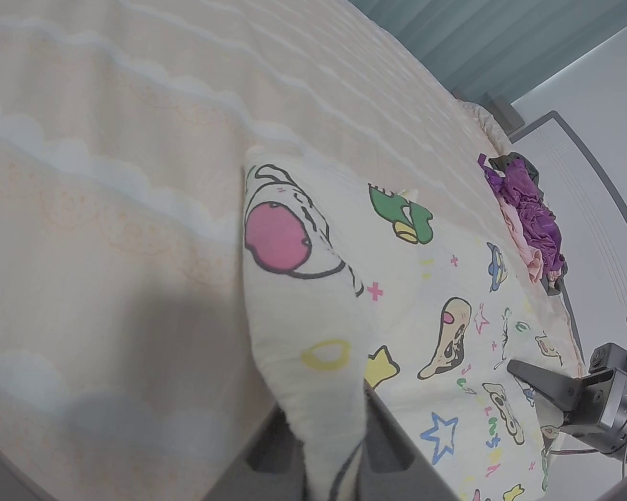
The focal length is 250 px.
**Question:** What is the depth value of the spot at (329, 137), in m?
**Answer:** It's roughly 0.173 m from the lens.

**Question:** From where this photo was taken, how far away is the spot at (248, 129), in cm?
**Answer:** Looks like 13.1 cm.

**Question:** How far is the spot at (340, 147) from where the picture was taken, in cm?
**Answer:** The camera is 17.6 cm from the spot at (340, 147).

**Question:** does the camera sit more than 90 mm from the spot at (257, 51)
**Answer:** yes

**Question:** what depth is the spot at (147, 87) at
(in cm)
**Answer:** 10.2 cm or so.

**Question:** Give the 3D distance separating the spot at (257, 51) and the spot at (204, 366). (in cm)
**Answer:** Around 23.0 cm, point to point.

